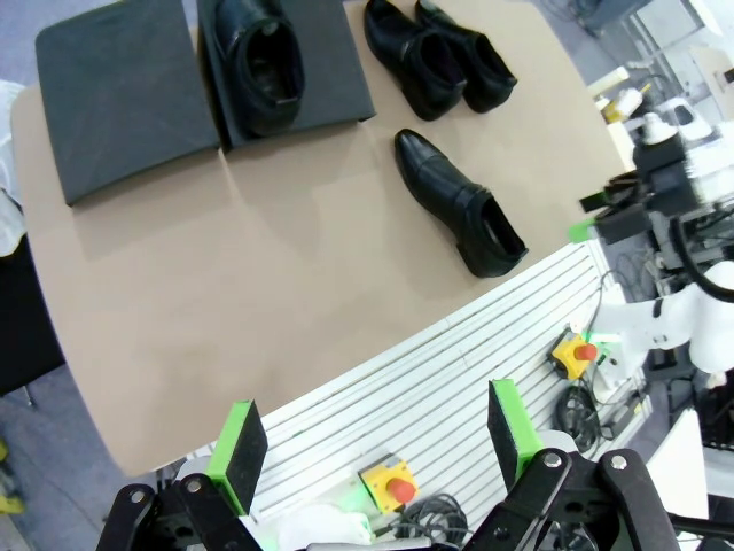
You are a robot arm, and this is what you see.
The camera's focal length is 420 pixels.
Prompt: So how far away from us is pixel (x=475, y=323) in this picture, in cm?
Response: 81.1 cm

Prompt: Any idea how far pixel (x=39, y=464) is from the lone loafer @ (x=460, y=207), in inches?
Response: 62.7 in

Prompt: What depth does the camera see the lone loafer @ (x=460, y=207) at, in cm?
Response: 58.1 cm

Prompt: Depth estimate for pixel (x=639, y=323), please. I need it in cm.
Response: 78.6 cm

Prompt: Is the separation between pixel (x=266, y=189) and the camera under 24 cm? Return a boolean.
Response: false

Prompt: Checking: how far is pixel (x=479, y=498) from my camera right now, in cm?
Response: 76.2 cm

